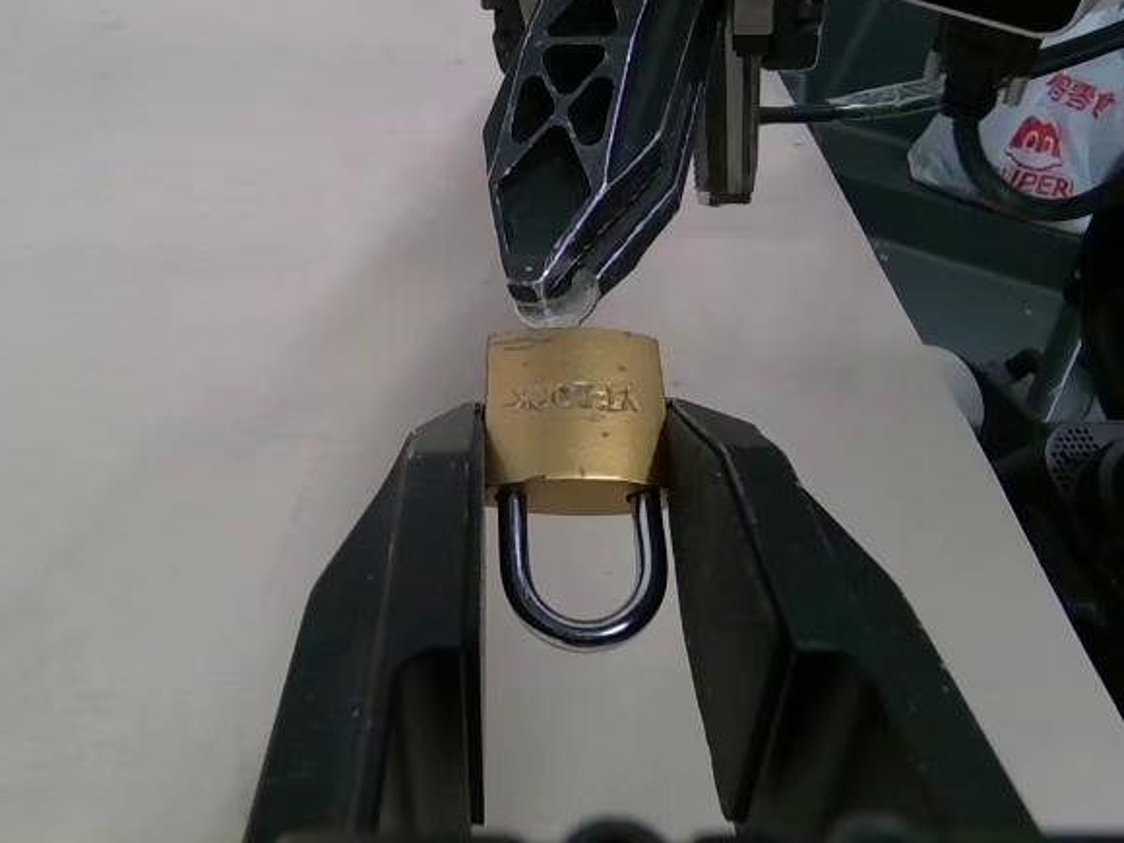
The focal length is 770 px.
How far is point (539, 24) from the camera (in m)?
0.107
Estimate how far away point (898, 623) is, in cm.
6.5
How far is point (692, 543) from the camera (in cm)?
8.7
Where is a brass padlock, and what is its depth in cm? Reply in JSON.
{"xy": [574, 396], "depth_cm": 9.7}
